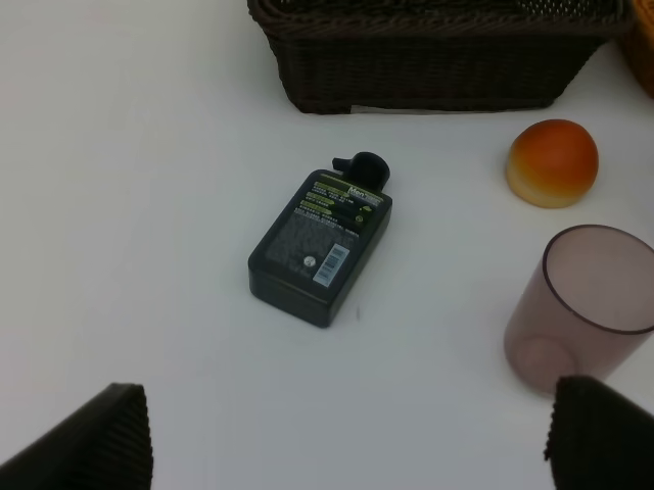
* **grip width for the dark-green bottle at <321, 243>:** 2.6 inches.
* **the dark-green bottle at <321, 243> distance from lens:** 16.0 inches.
